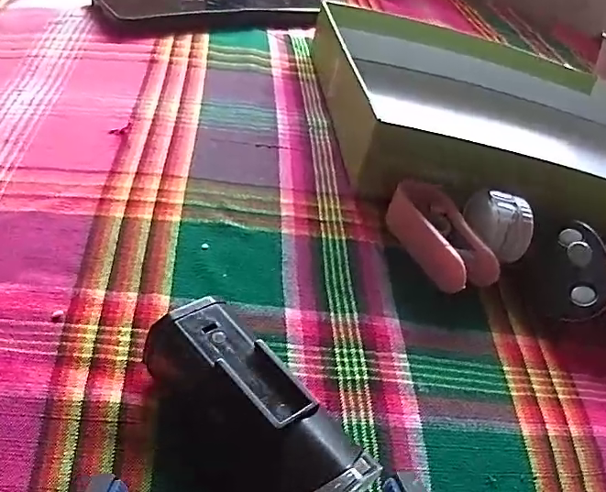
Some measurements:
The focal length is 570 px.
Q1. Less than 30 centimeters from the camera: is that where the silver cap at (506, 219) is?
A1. Yep

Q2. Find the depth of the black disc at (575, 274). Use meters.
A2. 0.204

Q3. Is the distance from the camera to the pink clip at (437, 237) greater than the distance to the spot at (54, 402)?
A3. Yep

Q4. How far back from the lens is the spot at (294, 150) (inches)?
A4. 9.8

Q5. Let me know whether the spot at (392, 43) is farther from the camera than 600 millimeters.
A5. Nope

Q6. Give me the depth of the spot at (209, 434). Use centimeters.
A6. 12.9

